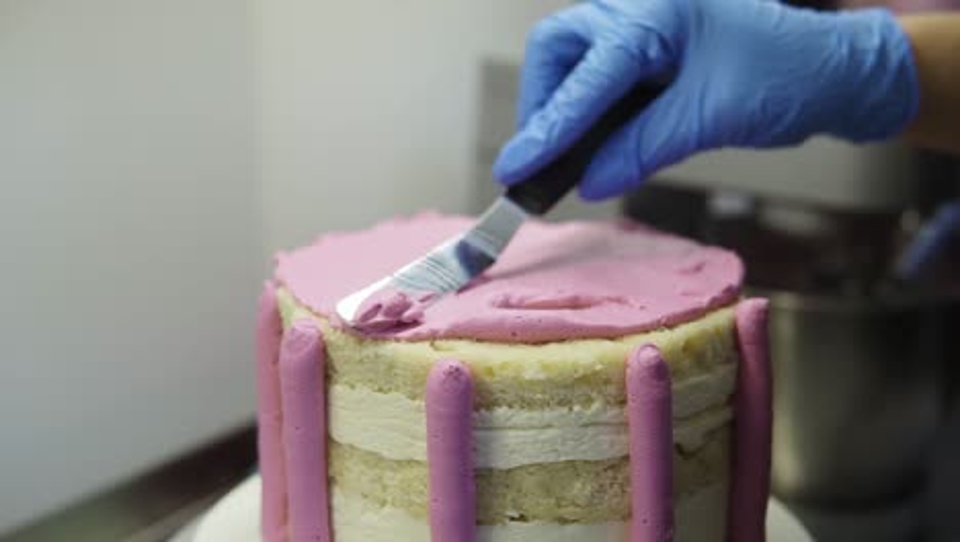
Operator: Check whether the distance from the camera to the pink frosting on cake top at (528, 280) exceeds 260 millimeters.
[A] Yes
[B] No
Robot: A
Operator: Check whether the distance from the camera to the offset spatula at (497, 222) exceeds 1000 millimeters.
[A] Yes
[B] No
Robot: B
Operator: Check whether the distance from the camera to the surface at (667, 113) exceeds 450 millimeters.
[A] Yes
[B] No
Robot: A
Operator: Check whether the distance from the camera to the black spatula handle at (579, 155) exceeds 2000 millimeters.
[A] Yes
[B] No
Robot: B
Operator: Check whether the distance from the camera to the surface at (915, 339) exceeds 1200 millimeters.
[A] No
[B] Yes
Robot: A
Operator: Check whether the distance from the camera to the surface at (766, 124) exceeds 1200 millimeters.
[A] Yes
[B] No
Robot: B
